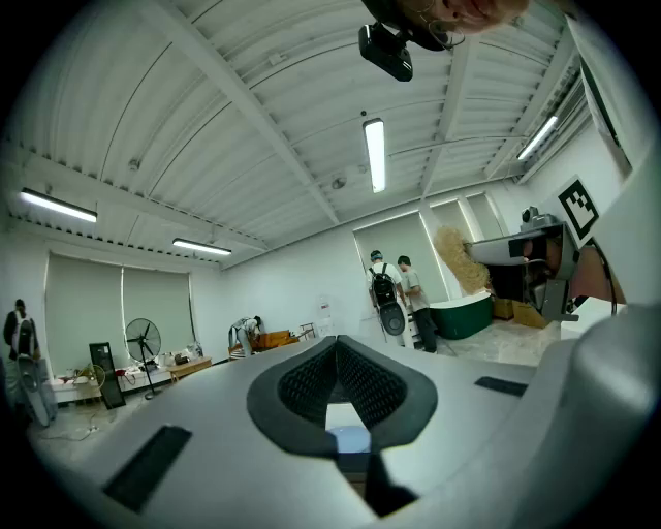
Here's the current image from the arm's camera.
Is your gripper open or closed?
The gripper's fingers are spread apart at the base but meet at their tips, so it looks closed at the tips.
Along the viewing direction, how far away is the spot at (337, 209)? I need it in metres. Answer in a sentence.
The camera's distance to the spot at (337, 209) comes out to 3.01 meters.
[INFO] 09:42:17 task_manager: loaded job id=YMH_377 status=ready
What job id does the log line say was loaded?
The loaded job id is YMH_377.
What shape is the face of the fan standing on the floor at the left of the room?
The fan's face is round.
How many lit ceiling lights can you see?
Four lights
